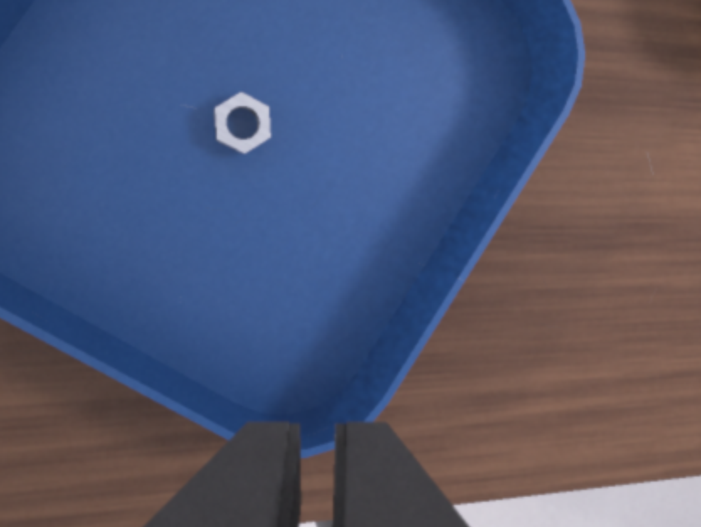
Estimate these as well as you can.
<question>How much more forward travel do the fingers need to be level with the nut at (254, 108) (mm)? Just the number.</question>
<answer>122</answer>
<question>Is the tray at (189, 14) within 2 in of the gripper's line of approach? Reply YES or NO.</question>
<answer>NO</answer>
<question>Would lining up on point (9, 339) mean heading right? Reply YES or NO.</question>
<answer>NO</answer>
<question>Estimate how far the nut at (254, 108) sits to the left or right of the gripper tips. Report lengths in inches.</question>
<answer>left: 0.9</answer>
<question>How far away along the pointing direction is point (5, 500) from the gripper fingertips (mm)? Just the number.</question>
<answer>76</answer>
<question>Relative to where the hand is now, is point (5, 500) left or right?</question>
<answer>left</answer>
